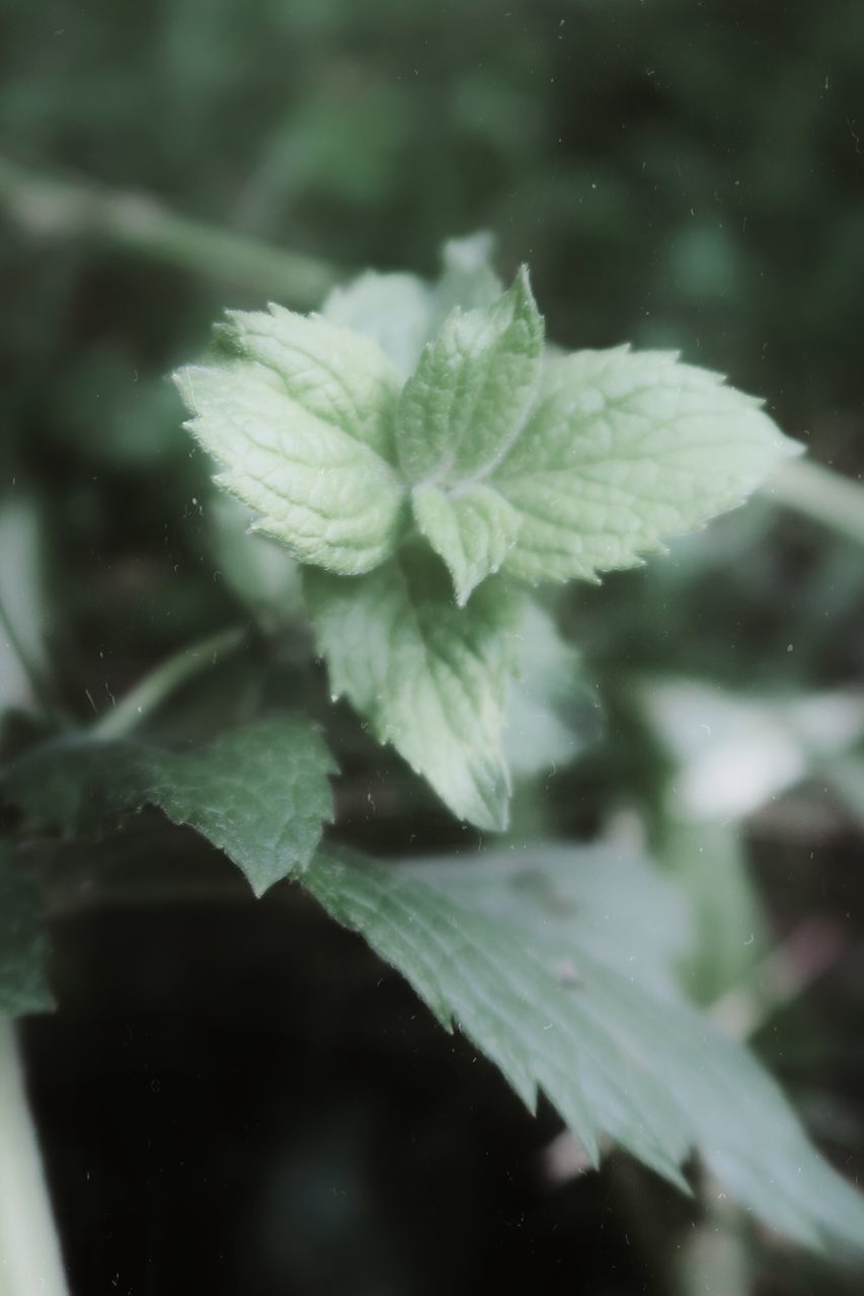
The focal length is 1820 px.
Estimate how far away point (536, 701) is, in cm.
20.7
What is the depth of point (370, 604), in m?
0.189
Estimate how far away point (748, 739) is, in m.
0.259
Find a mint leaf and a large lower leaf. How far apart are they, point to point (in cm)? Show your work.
Mint leaf: at (629, 459), depth ≈ 18.8 cm
Large lower leaf: at (424, 672), depth ≈ 18.7 cm
Gap across the image ≈ 3.1 cm
Depth gap = 18.8 − 18.7 = 0.1 cm
Distance = √(gap across the image² + depth gap²) = √(3.1² + 0.1²) = 3.1 cm
